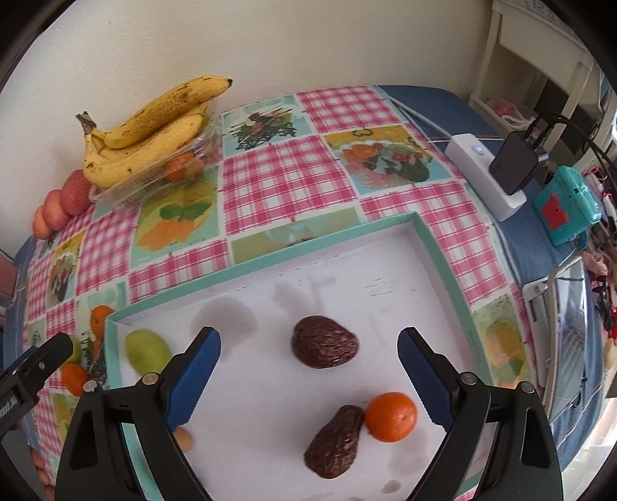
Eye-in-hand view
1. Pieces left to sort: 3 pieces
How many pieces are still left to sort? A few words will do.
3 pieces
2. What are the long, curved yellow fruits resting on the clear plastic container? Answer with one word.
Bananas
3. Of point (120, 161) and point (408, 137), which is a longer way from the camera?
Point (408, 137).
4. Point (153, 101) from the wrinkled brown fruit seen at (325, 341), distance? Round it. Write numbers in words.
Thirty-one centimetres.
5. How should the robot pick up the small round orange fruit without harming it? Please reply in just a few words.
Grip it gently, without squeezing
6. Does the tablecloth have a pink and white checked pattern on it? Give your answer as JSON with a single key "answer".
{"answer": "yes"}
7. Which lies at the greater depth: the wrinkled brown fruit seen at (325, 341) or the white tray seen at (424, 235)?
The white tray.
